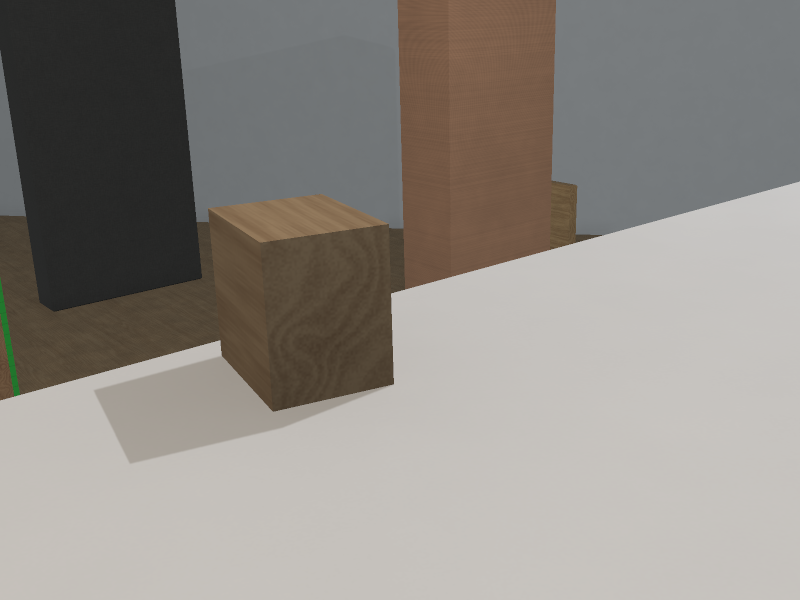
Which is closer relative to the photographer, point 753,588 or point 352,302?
point 753,588

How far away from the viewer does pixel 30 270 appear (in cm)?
322.0

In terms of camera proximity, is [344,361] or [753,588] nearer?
[753,588]

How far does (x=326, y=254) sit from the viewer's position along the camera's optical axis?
19.3 centimetres

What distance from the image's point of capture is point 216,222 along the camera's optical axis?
0.212 metres

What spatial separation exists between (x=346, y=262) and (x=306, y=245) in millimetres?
10

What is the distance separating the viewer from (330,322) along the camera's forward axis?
197mm

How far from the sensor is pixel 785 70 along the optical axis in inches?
124.02

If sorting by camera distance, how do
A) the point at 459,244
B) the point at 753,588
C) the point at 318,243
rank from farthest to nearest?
1. the point at 459,244
2. the point at 318,243
3. the point at 753,588

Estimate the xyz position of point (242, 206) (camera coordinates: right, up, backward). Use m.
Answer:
(-0.037, 0.022, -0.218)

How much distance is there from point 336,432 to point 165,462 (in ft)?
0.111

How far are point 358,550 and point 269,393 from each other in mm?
58

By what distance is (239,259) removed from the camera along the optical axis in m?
0.201

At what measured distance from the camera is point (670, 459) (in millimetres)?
173

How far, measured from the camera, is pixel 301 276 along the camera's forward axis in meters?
0.191

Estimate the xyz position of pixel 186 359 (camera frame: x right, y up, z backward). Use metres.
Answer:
(-0.052, -0.015, -0.227)

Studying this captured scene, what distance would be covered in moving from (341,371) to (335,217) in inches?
1.33

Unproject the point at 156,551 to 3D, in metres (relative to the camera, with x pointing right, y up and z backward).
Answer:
(-0.039, -0.040, -0.148)

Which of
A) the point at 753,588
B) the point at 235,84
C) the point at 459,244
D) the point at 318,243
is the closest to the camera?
the point at 753,588

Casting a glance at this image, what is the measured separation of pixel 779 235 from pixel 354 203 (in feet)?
11.079

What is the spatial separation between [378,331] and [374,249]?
19 millimetres

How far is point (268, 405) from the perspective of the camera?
0.199m
